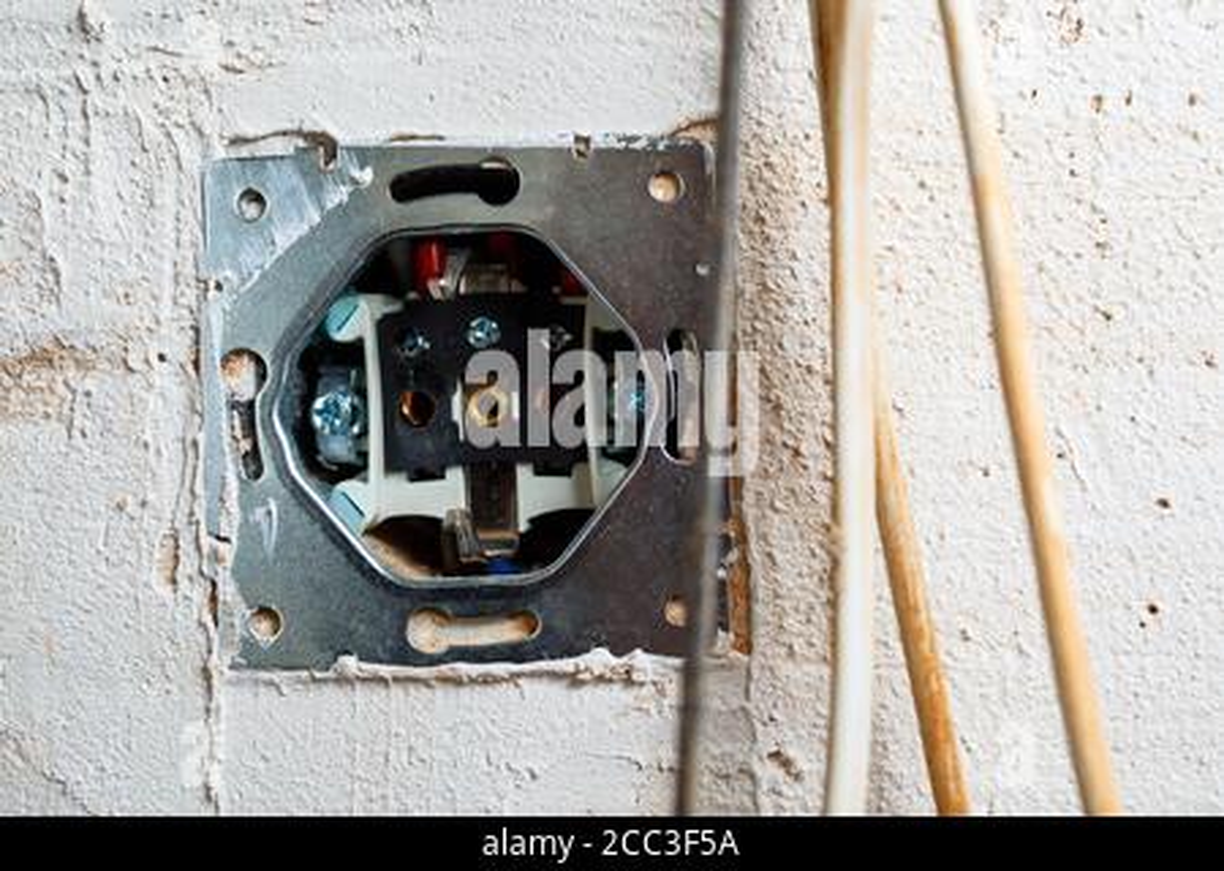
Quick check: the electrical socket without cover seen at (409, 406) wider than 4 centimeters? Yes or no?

Yes

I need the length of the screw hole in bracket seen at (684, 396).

1.8 centimeters

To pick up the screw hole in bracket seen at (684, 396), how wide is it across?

0.4 centimeters

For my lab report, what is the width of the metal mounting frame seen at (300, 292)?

7.1 centimeters

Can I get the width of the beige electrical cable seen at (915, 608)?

0.4 centimeters

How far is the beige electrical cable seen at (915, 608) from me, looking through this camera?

29.2 centimeters

